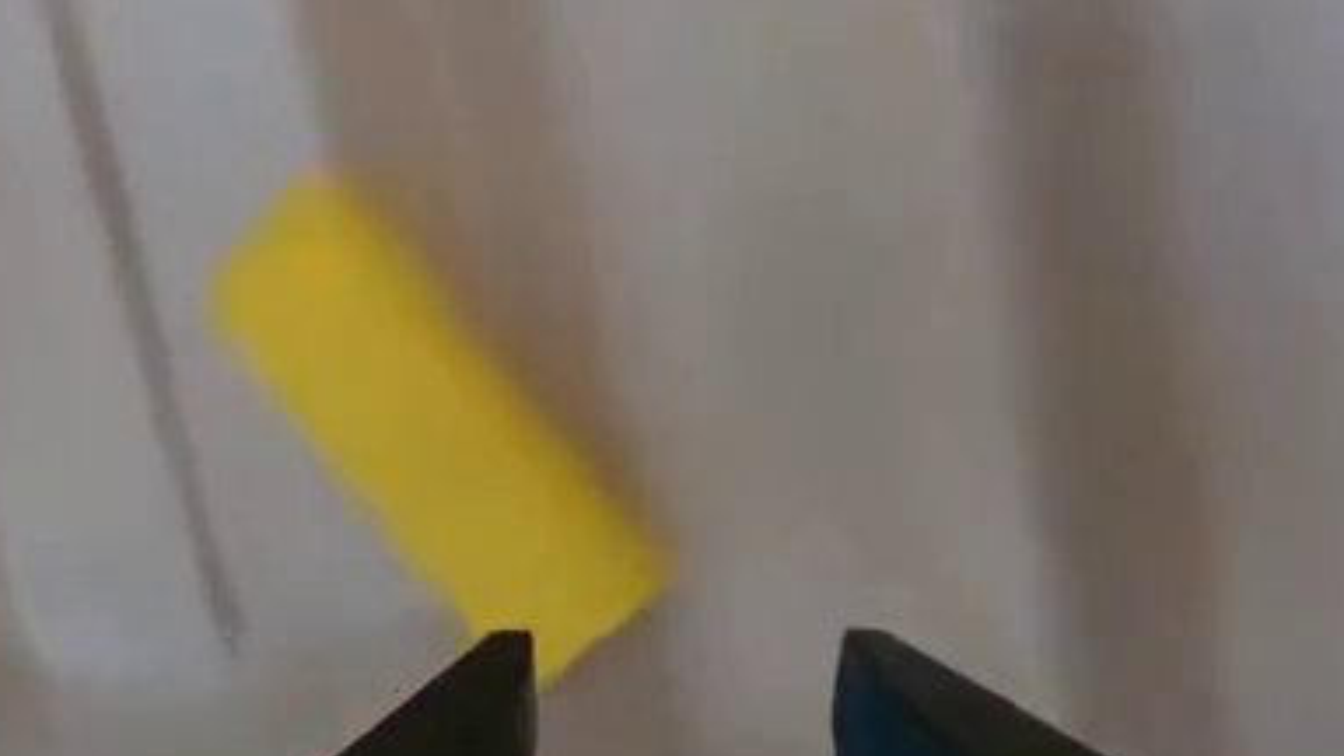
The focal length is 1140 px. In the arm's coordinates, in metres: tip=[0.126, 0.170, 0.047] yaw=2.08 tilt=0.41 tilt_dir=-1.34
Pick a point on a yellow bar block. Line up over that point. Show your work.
Yellow bar block: pixel (432, 435)
Where the gripper would land: (821, 527)
Gap right in the picture ~ -0.057 m
Gap up in the picture ~ 0.011 m
Picture right, in the arm's axes = (cos(yaw), sin(yaw)) = (cos(2.08), sin(2.08)) = (-0.487, 0.873)
Picture up, in the arm's axes = (-sin(yaw), cos(yaw)) = (-0.873, -0.487)
Move = gap right * picture right + gap up * picture up = -0.057 * (-0.487, 0.873) + 0.011 * (-0.873, -0.487) = (0.018, -0.055) m
New position = tip + move = (0.126, 0.170) + (0.018, -0.055) = (0.144, 0.115) m
Length of the move = sqrt(0.018**2 + (-0.055)**2) = 0.058 m
Already lined up (within 0.02 m)? 0.058 >= 0.02, so no
